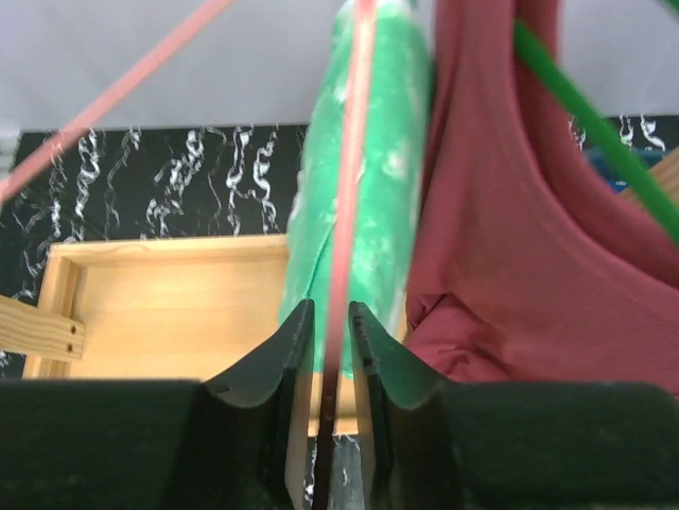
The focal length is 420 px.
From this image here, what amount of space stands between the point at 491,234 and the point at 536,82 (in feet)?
0.41

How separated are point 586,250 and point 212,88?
519mm

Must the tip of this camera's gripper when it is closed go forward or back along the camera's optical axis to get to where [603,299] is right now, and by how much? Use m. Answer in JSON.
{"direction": "forward", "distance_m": 0.071}

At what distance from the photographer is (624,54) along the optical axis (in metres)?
0.54

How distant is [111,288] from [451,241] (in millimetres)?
437

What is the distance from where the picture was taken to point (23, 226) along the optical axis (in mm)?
579

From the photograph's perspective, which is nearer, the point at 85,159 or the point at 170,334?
the point at 170,334

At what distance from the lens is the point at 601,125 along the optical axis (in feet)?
0.64

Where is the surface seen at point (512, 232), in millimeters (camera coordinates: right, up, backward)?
(117, 18, -280)

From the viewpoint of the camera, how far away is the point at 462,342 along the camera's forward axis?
1.591 feet

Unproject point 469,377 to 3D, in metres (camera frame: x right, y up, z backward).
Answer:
(0.140, -0.129, -0.448)

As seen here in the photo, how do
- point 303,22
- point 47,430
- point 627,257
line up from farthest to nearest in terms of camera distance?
point 303,22, point 627,257, point 47,430

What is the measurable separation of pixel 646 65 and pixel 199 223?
652 mm

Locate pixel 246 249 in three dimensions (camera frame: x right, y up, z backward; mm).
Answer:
(-119, 12, -523)

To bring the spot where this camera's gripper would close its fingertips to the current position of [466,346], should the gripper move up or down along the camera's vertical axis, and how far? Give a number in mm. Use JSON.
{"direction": "down", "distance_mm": 83}

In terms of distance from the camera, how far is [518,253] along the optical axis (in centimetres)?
28.5

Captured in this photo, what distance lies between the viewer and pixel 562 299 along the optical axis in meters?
0.25

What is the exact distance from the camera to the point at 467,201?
0.33 m

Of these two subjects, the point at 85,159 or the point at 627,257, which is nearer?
the point at 627,257

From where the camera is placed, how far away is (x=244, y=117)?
62.6 centimetres

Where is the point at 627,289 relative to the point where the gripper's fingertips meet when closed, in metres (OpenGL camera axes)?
(0.145, 0.004, -0.055)

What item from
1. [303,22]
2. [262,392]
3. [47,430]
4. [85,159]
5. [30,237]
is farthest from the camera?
[85,159]

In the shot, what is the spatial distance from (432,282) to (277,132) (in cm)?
34.2

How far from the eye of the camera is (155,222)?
582 mm

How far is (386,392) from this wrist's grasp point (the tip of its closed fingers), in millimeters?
78

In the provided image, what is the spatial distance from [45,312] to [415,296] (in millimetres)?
428
